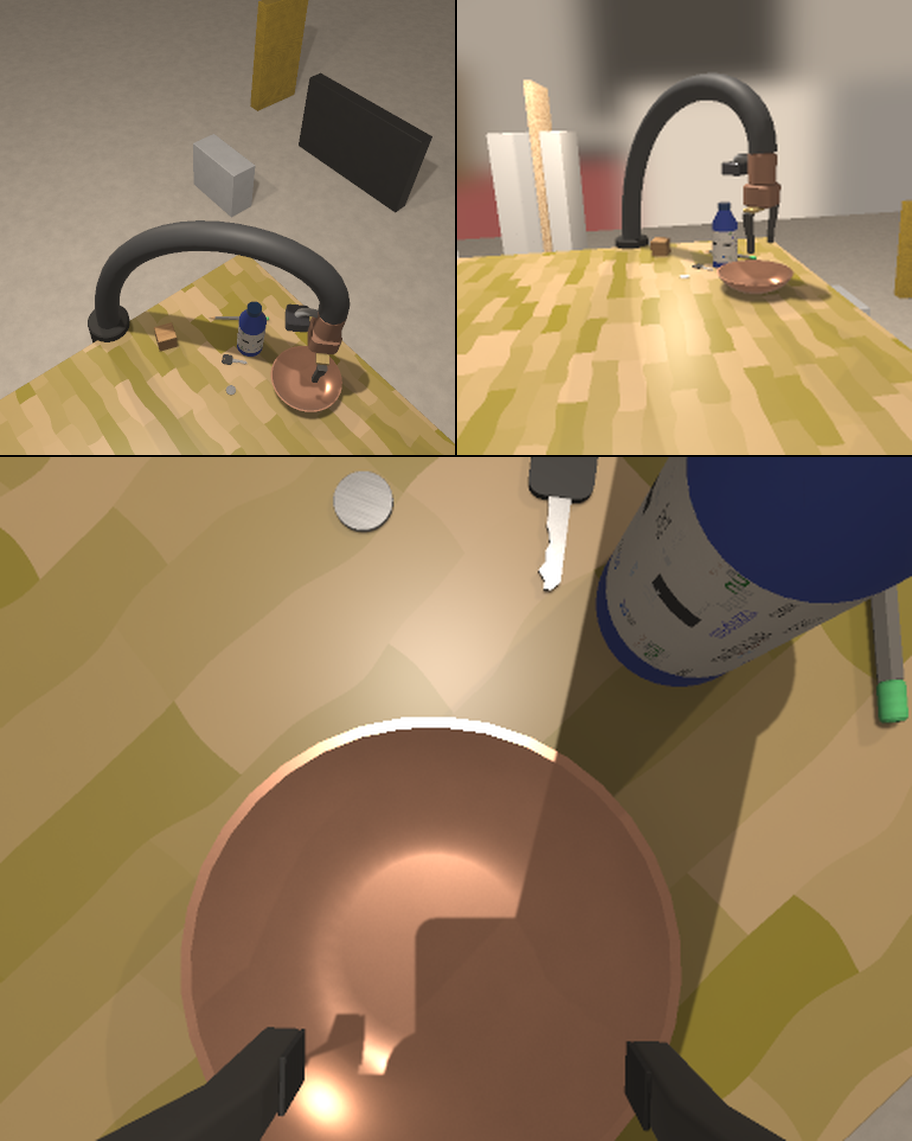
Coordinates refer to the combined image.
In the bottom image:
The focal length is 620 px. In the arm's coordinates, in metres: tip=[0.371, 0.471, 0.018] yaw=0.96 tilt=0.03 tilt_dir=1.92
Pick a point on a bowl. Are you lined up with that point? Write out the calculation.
Bowl: pixel (435, 938)
Where the gripper would land: (462, 971)
Gap right in the picture ≈ -0.010 m
Gap up in the picture ≈ 0.010 m
Picture right, in the arm's axes = (cos(yaw), sin(yaw)) = (cos(0.96), sin(0.96)) = (0.574, 0.819)
Picture up, in the arm's axes = (-sin(yaw), cos(yaw)) = (-0.819, 0.574)
Move = gap right × picture right + gap up × picture up = -0.010 × (0.574, 0.819) + 0.010 × (-0.819, 0.574) = (-0.014, -0.002) m
New position = tip + move = (0.371, 0.471) + (-0.014, -0.002) = (0.357, 0.469) m
Distance to move = √((-0.014)² + (-0.002)²) = 0.014 m
Lined up (within 0.02 m)? 0.014 < 0.02, so yes
